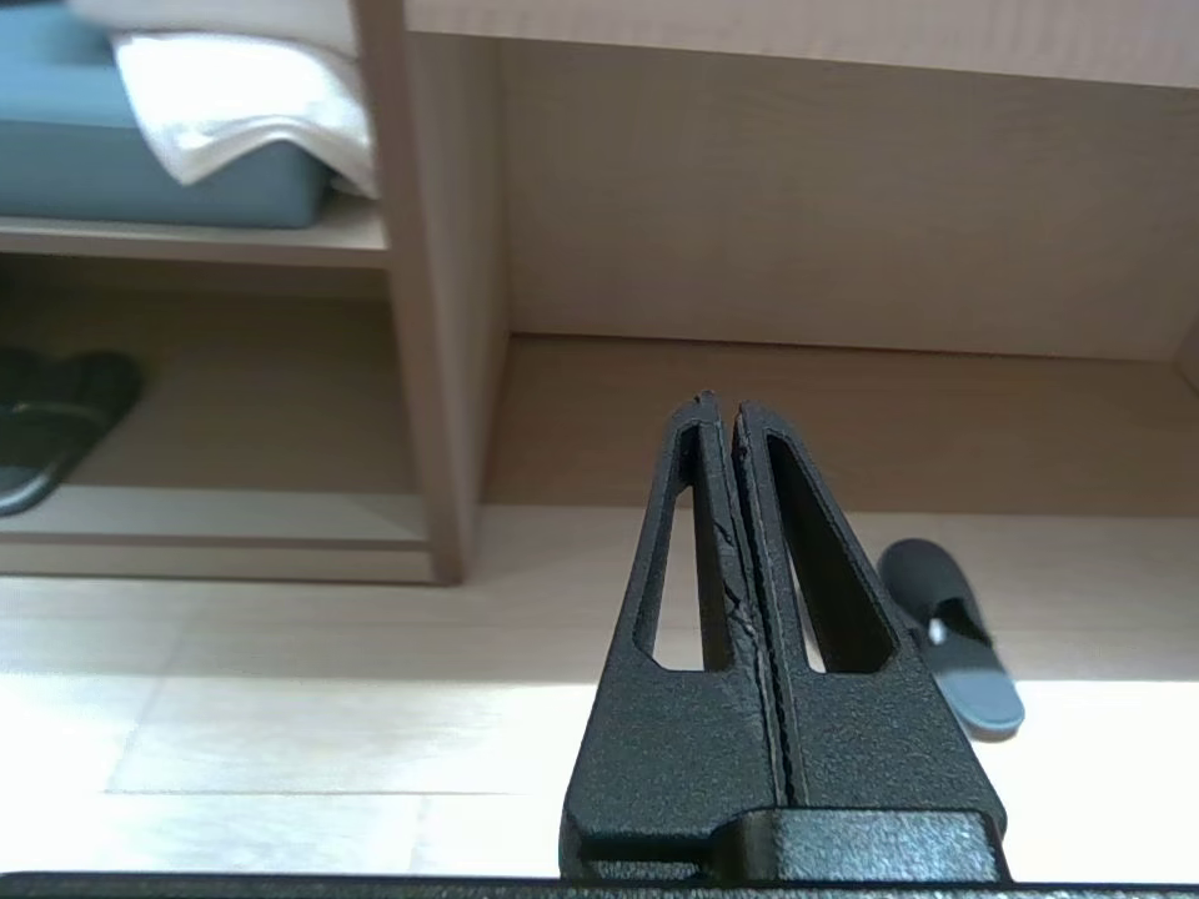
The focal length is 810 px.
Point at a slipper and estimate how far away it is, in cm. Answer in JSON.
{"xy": [919, 572], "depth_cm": 96.4}
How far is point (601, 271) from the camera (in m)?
1.280
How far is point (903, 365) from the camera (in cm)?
136.1
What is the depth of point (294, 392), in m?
1.067
